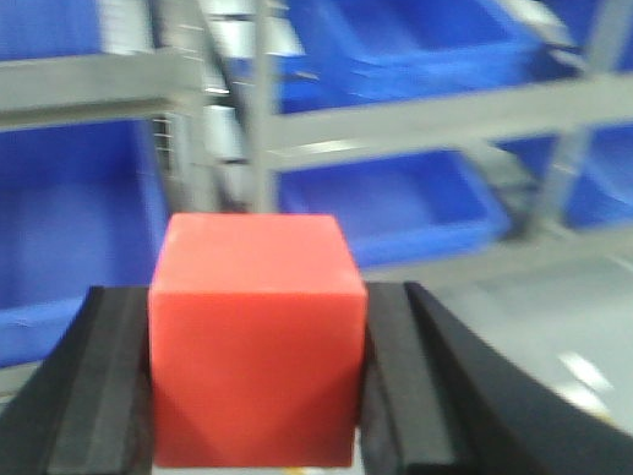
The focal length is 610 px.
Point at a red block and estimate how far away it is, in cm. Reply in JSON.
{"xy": [258, 295], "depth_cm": 9.1}
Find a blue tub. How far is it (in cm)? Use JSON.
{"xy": [60, 213], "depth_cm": 136.8}
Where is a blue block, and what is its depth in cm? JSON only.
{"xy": [419, 206], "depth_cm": 125.5}
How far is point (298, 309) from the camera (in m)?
0.09
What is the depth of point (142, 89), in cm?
86.2
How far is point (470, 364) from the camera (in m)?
0.08
